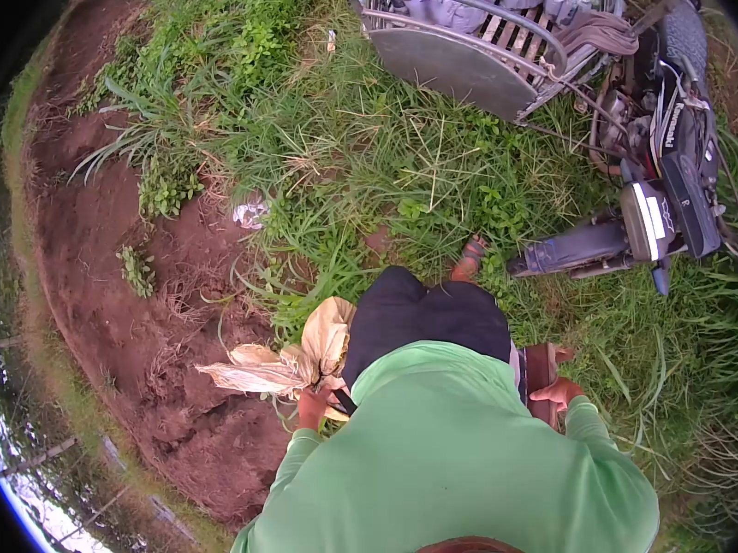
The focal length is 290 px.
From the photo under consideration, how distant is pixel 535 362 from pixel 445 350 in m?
0.326

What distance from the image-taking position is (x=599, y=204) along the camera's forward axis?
2.766ft

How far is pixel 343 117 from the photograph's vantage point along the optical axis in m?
1.129

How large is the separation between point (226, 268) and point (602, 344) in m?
2.026

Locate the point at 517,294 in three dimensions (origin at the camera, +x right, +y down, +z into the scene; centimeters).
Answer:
(65.1, 7.6, 112.5)

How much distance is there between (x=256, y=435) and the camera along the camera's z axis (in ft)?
4.545

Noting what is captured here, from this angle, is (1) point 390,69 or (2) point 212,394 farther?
(2) point 212,394

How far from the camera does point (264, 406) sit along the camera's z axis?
4.699 ft

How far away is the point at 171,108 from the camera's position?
107.2 cm

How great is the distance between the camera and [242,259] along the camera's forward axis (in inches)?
56.38

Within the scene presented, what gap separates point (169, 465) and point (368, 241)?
6.339ft

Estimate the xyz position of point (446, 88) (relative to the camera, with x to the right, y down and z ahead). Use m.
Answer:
(0.245, -0.630, 0.767)

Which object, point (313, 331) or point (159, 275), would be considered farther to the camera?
point (159, 275)

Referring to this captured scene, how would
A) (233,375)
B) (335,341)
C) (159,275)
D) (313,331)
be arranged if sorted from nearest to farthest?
(233,375), (335,341), (313,331), (159,275)

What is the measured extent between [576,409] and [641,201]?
0.465 meters

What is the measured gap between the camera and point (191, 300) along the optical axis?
1.311 meters

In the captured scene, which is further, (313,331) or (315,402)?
(313,331)

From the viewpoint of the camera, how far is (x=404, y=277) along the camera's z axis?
0.829m

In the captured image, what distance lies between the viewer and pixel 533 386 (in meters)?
0.613

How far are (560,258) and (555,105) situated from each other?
61.6cm

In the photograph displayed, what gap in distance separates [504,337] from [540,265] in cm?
30.8

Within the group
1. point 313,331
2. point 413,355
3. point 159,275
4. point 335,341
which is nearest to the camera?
point 413,355

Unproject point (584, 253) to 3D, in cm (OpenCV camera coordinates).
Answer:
(64.9, -7.3, 67.6)
